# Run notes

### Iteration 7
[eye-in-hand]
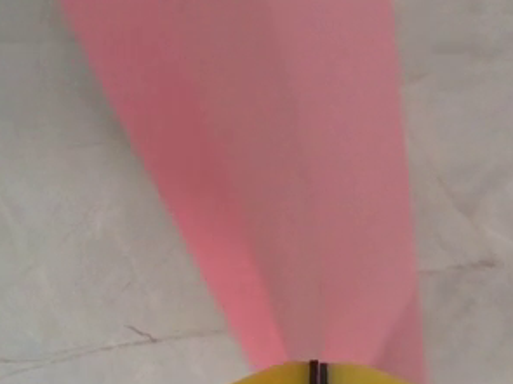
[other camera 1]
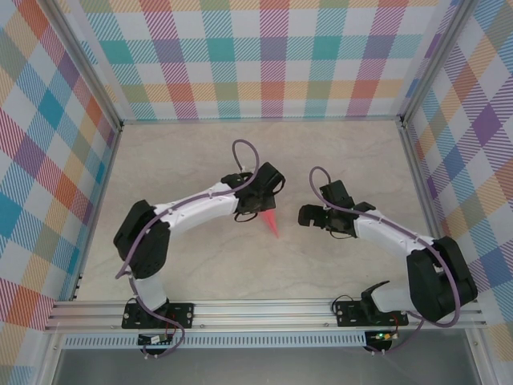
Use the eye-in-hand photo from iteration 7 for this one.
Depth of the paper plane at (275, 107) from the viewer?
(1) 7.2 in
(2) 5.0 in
1
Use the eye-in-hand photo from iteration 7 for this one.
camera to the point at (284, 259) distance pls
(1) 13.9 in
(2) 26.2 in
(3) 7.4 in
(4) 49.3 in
3

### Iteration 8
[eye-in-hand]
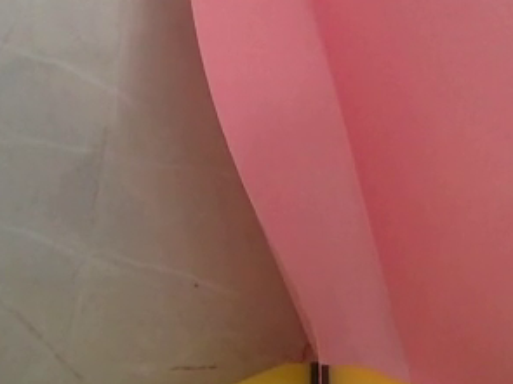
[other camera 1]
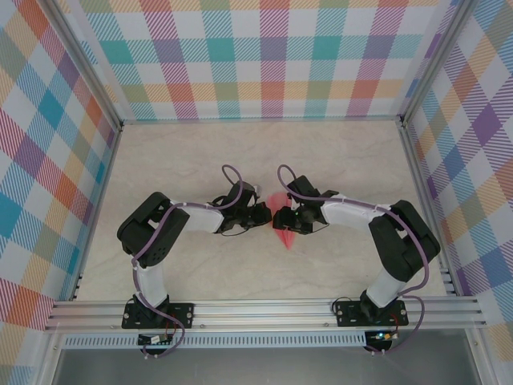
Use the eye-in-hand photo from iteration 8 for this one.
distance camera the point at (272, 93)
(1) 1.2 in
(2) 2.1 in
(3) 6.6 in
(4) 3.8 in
4
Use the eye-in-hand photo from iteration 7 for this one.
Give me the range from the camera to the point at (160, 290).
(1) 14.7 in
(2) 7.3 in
2
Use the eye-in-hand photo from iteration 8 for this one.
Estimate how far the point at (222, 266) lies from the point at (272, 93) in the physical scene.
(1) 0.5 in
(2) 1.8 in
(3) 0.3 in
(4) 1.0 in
4
